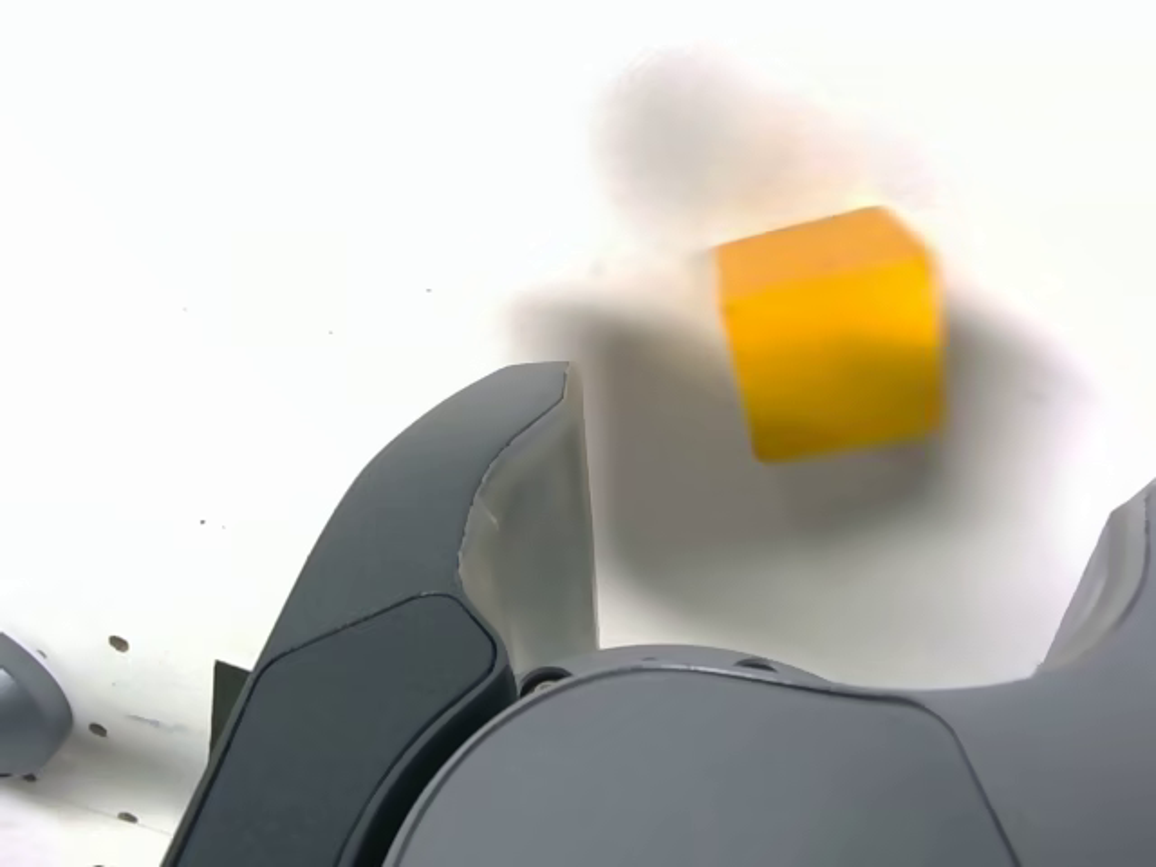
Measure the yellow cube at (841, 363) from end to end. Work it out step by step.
Actual size: about 5.3 cm
Edge pixels: (814, 223), (858, 446)
Apparent size = sqrt((858 - 814)^2 + (446 - 223)^2) = 227 px
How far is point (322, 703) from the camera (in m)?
0.07
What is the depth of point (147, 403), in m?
0.22
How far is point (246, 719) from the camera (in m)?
0.07
